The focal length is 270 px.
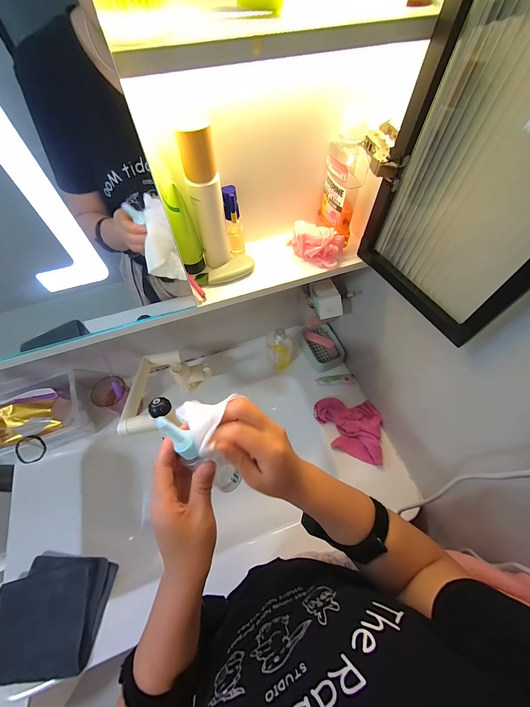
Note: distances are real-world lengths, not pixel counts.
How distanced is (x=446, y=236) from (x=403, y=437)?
1.285 ft

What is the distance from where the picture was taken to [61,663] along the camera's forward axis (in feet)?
1.439

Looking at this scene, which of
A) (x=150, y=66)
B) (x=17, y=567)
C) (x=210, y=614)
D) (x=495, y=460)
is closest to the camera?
(x=150, y=66)

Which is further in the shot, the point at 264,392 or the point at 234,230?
the point at 264,392

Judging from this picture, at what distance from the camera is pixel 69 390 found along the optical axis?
0.574m

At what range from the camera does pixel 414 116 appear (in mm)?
268

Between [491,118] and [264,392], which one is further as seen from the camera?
[264,392]

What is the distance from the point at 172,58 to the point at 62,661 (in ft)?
2.631

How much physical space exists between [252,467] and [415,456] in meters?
0.449

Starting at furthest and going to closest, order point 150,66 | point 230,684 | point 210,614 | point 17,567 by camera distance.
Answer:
point 17,567 > point 210,614 > point 230,684 > point 150,66

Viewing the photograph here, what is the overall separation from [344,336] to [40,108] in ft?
2.509

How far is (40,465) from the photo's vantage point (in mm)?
577

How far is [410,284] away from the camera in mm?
370

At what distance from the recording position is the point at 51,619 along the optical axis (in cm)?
46.0

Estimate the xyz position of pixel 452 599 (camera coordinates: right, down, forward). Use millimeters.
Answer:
(201, 263, 290)

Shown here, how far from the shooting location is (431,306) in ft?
1.151

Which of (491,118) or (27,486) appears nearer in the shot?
(491,118)

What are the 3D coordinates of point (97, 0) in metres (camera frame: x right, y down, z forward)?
(-0.113, -0.239, 0.183)

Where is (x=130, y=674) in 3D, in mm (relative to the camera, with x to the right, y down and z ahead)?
(-127, 302, 255)

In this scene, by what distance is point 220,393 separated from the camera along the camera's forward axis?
692 mm

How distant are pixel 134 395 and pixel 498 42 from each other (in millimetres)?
635

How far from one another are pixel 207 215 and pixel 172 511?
1.091ft

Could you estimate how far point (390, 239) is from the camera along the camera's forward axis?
1.523ft
